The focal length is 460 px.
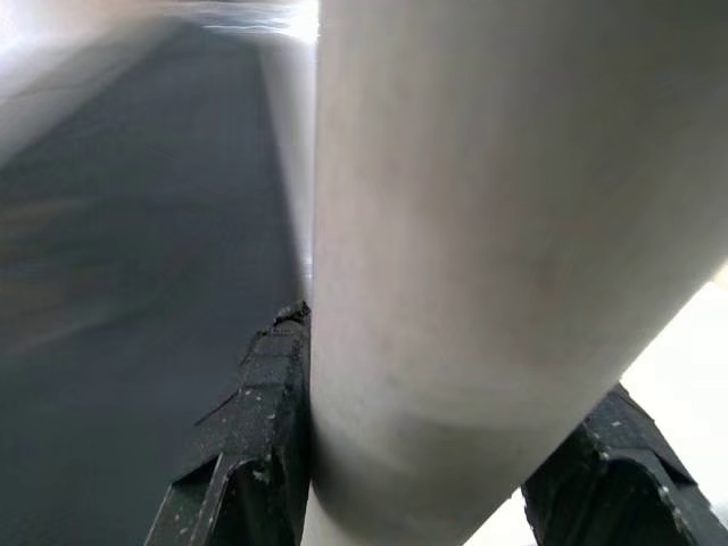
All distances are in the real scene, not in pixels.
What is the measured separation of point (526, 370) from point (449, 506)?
25 millimetres

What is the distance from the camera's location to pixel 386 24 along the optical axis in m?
0.045

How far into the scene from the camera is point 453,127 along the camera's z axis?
0.046m

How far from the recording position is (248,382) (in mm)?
68

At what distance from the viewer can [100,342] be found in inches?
8.42

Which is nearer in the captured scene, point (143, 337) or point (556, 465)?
point (556, 465)

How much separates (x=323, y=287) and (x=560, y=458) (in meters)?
0.042

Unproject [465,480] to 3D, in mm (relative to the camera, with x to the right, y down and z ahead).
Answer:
(13, 28, 60)

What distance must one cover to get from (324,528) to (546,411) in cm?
4.6

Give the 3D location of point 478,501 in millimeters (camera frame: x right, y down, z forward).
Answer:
(16, 33, 65)

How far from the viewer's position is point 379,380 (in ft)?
0.178

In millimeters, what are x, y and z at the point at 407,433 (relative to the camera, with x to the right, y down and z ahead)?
(5, 20, 56)

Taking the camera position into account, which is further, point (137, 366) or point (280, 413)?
point (137, 366)

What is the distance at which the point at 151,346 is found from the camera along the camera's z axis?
0.216 metres

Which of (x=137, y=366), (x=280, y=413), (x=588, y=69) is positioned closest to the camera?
(x=588, y=69)

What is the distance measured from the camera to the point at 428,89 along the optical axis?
46 mm

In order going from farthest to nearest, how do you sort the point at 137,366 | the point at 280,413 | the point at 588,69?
the point at 137,366 > the point at 280,413 > the point at 588,69

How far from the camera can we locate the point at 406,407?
0.178 ft

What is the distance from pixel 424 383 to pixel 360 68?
0.035 m

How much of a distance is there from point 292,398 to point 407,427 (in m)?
0.019

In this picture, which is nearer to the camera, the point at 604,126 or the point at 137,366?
the point at 604,126

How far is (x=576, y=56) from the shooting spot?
1.67 inches
